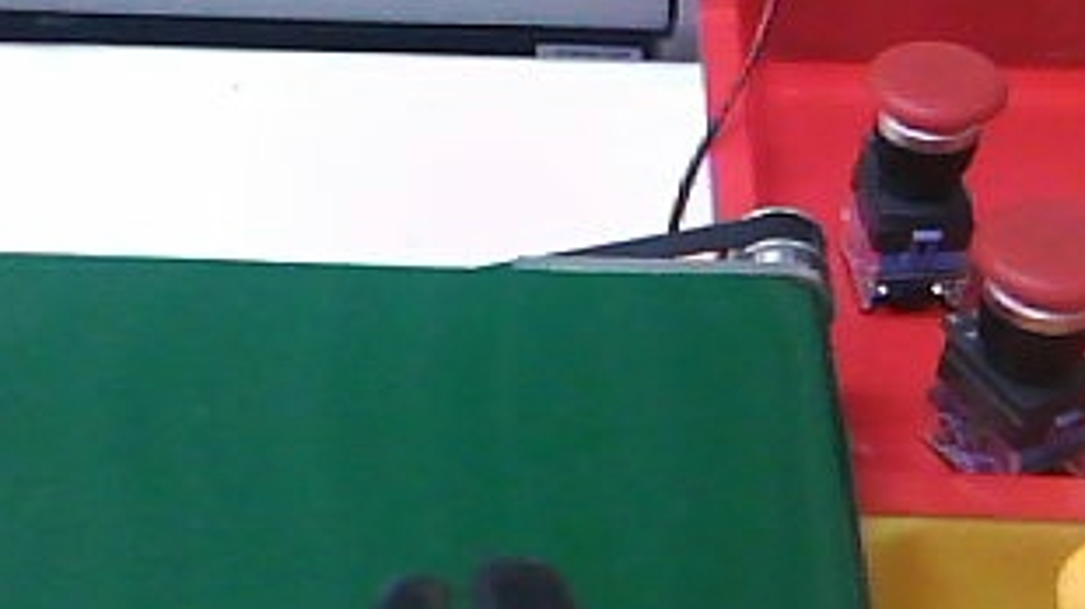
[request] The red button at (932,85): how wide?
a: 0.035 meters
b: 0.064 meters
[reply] a
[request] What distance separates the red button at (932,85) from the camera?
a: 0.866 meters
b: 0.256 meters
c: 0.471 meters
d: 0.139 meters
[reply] c
